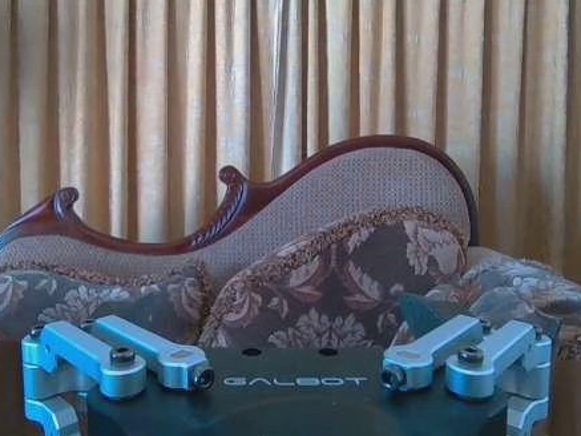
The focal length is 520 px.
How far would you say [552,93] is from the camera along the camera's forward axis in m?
2.256

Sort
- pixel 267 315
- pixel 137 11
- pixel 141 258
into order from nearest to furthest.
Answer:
pixel 267 315
pixel 141 258
pixel 137 11

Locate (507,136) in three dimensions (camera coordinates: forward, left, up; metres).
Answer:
(2.282, -0.928, 0.354)

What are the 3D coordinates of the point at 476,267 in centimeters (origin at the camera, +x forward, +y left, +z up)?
(148.7, -51.2, -13.6)

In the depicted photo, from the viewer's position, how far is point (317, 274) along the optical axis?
4.837 feet

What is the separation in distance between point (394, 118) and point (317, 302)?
112.0cm

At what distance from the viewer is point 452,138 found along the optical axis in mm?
2284

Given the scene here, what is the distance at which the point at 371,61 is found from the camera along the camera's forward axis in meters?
2.245

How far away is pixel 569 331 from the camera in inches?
37.41

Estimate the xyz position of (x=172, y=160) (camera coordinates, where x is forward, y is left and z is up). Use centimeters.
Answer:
(223.2, 51.7, 25.3)

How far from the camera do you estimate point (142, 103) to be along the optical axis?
2201 millimetres

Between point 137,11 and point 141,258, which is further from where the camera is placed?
point 137,11

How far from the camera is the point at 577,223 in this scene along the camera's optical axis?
2327 millimetres

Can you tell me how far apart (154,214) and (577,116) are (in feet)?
6.129

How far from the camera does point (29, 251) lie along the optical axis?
5.418ft

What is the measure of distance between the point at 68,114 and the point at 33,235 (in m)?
0.731

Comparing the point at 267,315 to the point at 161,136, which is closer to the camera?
the point at 267,315

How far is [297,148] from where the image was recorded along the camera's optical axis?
224.3cm

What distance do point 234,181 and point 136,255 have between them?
0.415 meters

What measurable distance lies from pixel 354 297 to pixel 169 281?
538mm

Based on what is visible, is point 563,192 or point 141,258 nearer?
point 141,258

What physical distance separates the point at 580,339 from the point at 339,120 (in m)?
1.514

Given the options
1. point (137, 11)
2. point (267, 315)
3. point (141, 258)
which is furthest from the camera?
point (137, 11)
